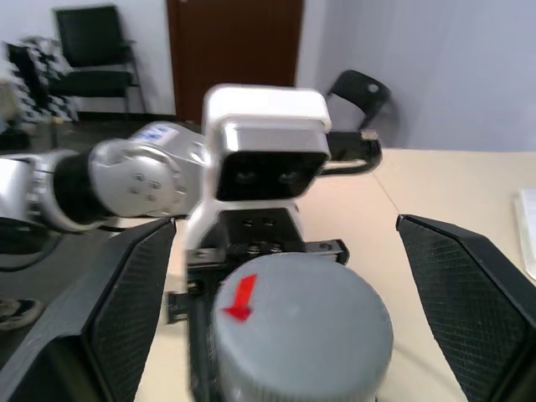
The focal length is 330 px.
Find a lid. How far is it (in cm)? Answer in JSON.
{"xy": [299, 330], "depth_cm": 7.6}
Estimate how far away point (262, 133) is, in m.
0.120
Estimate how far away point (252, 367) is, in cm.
6.9
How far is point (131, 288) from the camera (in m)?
0.070
